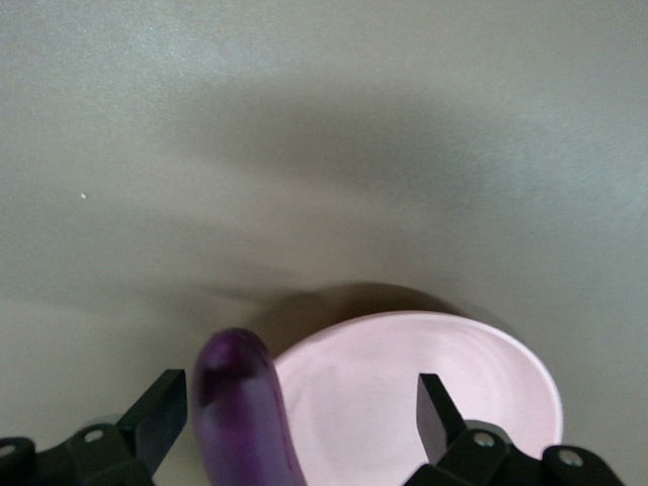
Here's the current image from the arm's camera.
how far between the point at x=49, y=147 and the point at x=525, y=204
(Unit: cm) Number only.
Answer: 23.3
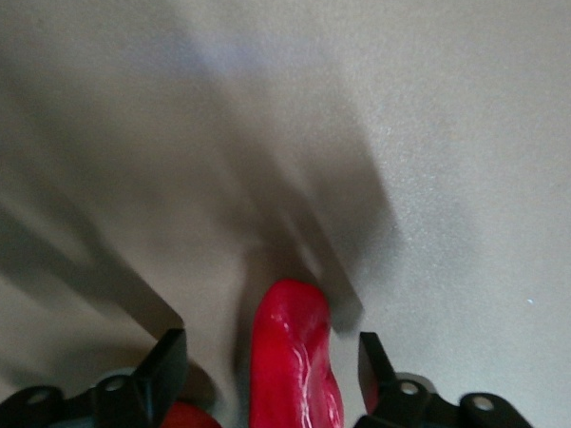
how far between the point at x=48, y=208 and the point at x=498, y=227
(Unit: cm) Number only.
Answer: 15.5
